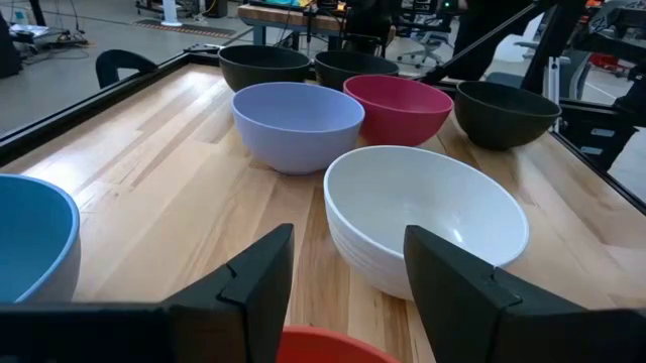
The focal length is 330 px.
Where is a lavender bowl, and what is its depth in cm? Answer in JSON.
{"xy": [299, 120], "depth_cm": 44.1}
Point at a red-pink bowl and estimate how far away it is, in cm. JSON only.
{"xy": [416, 102], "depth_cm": 51.1}
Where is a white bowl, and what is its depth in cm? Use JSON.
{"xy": [396, 187], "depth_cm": 31.8}
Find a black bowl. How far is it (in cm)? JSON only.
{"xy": [506, 115], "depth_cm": 44.1}
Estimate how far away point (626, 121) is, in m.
0.686
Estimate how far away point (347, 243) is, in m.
0.220
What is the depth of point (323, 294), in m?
0.249
